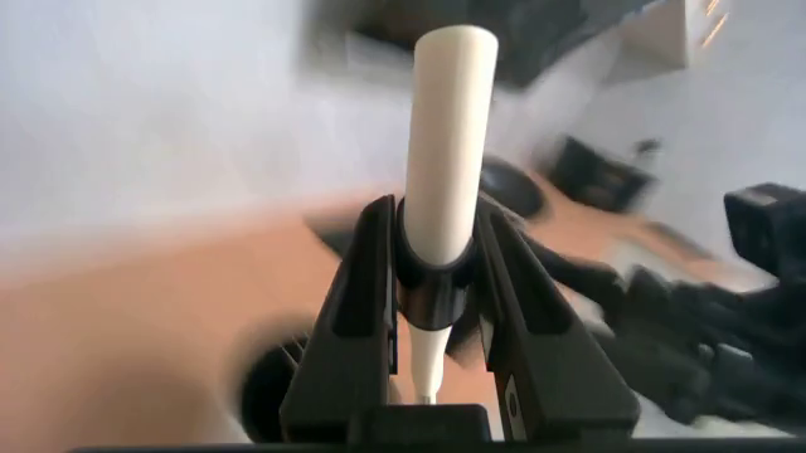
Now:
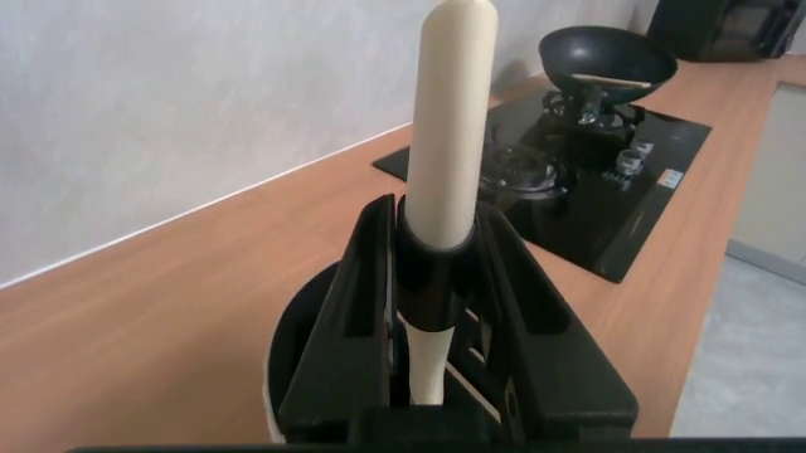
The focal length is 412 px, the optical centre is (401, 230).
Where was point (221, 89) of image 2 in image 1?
[208, 157]
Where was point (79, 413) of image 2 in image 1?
[53, 394]
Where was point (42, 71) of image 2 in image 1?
[86, 128]
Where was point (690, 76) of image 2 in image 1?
[566, 213]
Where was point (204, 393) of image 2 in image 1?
[153, 394]
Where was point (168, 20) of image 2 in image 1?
[188, 108]
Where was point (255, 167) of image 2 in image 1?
[213, 216]
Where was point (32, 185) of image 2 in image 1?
[39, 203]
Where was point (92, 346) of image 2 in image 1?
[64, 343]
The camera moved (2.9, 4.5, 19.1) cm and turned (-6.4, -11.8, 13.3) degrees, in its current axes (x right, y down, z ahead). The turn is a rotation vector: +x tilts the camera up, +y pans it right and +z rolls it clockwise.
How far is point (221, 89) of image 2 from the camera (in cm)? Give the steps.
Same point in image 1: (208, 157)
Lens distortion: small
With the camera's turn undone = (208, 157) rotated by (6.4, 11.8, -13.3) degrees = (285, 151)
Parallax in x = 285 - 221 = 64 px
Pixels from centre = 285 - 401 = -116 px
Depth = (focal length * move right - pixels from centre * move ahead) / parallax = (412 * 2.9 - (-116) * 19.1) / 64 = (1194.8 - (-2215.6)) / 64 = 3410.4 / 64 = 53.3 cm
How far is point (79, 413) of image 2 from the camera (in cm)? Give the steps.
Same point in image 1: (53, 394)
Lens distortion: small
With the camera's turn undone = (53, 394) rotated by (6.4, 11.8, -13.3) degrees = (221, 381)
Parallax in x = 221 - 79 = 142 px
Pixels from centre = 221 - 401 = -180 px
Depth = (focal length * move right - pixels from centre * move ahead) / parallax = (412 * 2.9 - (-180) * 19.1) / 142 = (1194.8 - (-3438)) / 142 = 4632.8 / 142 = 32.6 cm
